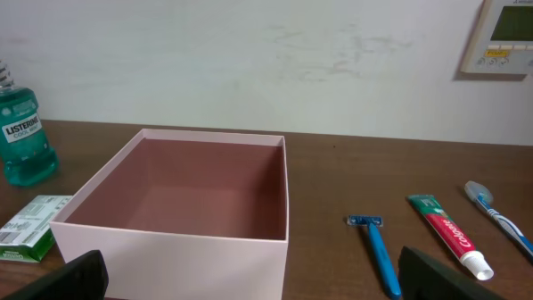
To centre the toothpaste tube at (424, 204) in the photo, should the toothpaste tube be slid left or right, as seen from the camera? left
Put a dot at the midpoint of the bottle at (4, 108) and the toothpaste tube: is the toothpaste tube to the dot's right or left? right
